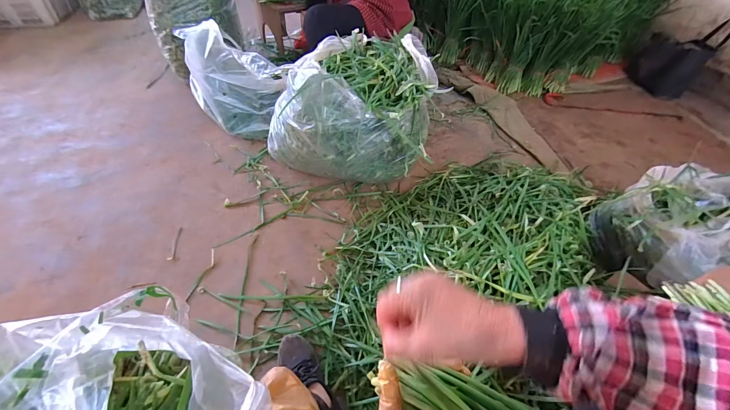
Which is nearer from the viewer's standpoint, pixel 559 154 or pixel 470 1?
pixel 559 154

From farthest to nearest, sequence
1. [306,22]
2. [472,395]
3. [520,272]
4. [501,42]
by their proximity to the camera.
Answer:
[501,42] > [306,22] > [520,272] > [472,395]

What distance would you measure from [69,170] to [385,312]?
1.398 m

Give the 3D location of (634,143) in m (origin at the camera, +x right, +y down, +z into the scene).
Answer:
(1.188, -0.274, 1.381)

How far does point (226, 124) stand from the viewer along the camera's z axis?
1264 mm

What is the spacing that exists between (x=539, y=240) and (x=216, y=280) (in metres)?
0.850

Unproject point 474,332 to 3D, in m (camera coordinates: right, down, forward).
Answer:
(0.084, 0.097, 0.238)

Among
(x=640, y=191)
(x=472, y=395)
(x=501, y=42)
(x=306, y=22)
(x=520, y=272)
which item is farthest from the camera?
(x=501, y=42)

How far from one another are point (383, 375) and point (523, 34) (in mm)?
1629

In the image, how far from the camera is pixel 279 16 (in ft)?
5.253

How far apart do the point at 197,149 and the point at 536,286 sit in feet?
4.091

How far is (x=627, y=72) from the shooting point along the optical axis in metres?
1.760

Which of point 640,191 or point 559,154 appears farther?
point 559,154

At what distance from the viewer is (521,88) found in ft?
5.128

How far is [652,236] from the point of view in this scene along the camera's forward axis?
757 millimetres

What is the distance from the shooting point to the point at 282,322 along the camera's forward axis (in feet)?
2.608

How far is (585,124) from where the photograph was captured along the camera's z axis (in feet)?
4.749

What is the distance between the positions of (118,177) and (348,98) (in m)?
0.892

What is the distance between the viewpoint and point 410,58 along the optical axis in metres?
0.926

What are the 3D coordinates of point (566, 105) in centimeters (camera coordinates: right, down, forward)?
(101.8, -50.5, 158.0)

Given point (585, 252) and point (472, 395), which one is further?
point (585, 252)

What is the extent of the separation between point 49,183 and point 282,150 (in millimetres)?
818

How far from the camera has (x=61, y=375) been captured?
0.323 metres
